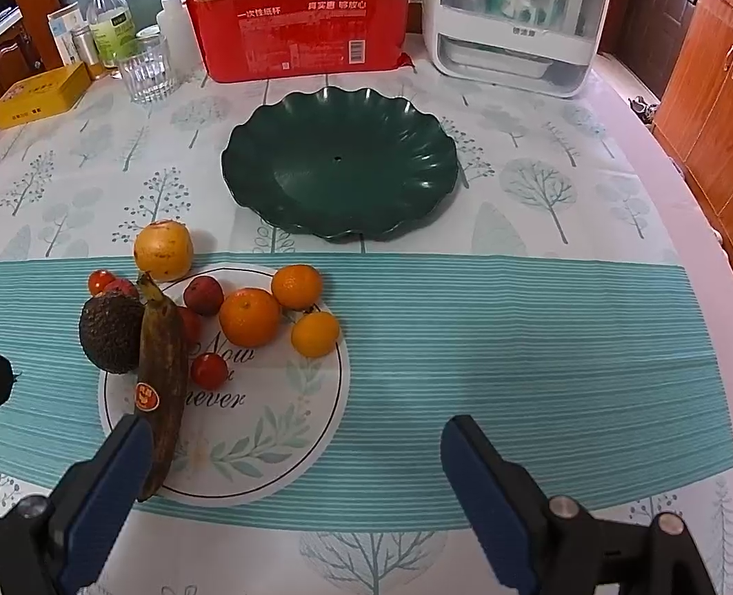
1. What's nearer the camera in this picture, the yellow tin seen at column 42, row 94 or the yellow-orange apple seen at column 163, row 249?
The yellow-orange apple sits closer.
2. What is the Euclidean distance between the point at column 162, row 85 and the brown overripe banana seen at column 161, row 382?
I get 48.1 centimeters.
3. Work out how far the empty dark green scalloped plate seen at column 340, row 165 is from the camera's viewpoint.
I'd estimate 42.8 centimeters.
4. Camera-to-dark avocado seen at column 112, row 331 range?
Maybe 25.7 centimeters.
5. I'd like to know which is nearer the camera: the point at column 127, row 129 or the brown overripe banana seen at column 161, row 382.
The brown overripe banana seen at column 161, row 382 is in front.
